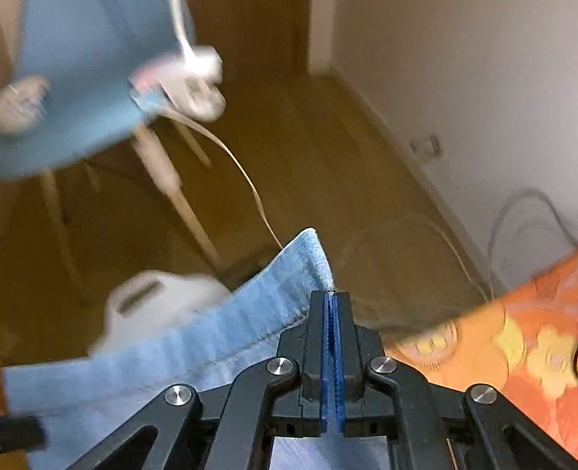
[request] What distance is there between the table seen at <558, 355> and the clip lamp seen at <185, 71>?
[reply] around 45.9 cm
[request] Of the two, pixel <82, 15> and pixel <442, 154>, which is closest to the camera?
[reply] pixel <82, 15>
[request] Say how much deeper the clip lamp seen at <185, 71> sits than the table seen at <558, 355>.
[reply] around 12.1 cm
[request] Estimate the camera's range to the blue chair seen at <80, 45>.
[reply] around 43.2 cm
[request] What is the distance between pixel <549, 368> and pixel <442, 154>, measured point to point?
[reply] around 59.2 cm
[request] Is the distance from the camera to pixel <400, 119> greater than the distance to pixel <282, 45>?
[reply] no
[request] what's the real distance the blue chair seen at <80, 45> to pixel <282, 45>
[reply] around 88.6 cm
